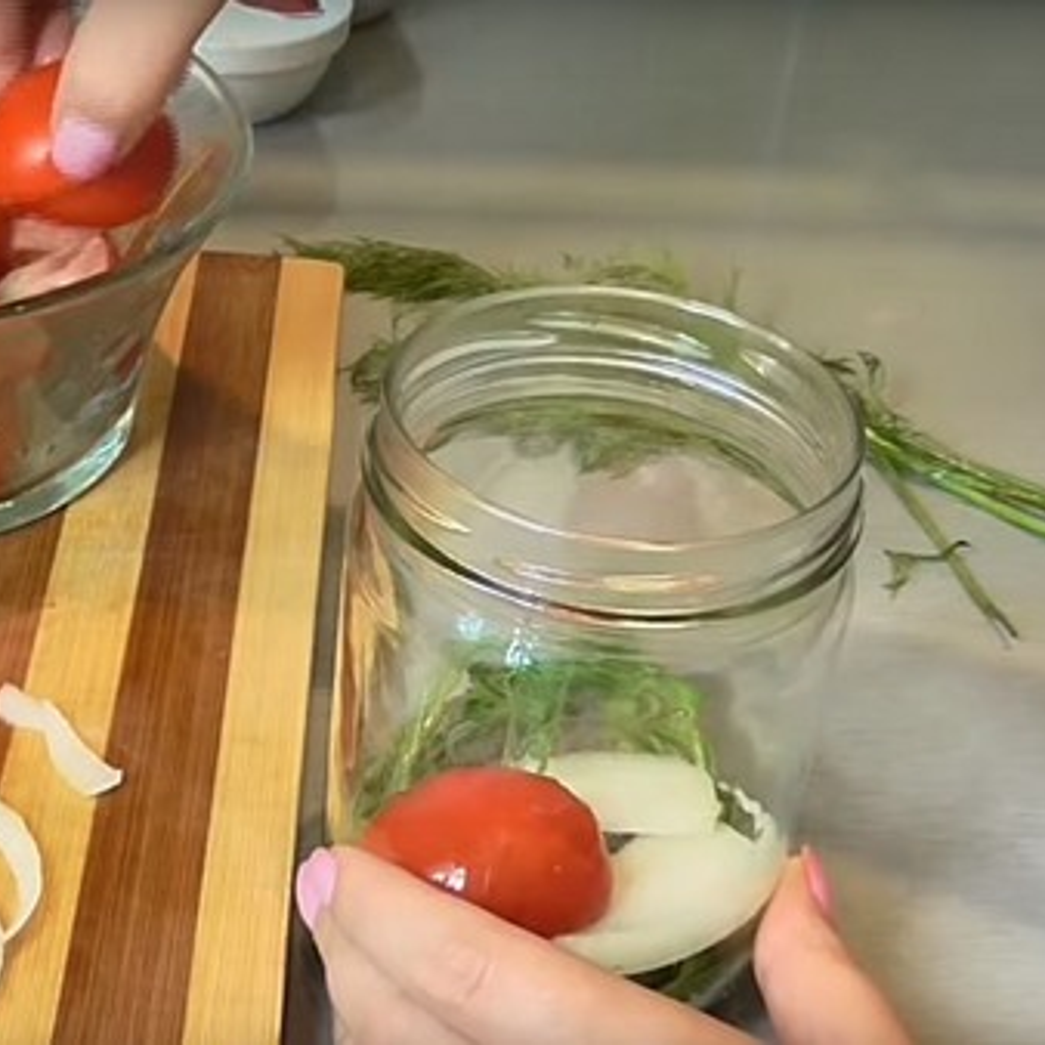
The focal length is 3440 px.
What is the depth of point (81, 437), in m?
0.69
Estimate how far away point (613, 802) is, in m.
0.58
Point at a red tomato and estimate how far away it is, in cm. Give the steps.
Location: (502, 845)
Edges: (388, 808), (610, 885)
Apparent size = sqrt((610 - 388)**2 + (885 - 808)**2) = 235 px
Physical size ~ 3.8 cm
Distance = focal length * physical size / apparent size = 3440 * 3.8 / 235 = 55.6 cm
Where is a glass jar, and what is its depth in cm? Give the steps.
Location: (607, 598)
Edges: (558, 289), (669, 993)
Apparent size = sqrt((669 - 558)**2 + (993 - 289)**2) = 713 px
Physical size ~ 12.4 cm
Distance = focal length * physical size / apparent size = 3440 * 12.4 / 713 = 59.8 cm
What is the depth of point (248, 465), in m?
0.70
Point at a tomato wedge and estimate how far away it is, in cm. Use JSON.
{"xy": [35, 174], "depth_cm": 64.5}
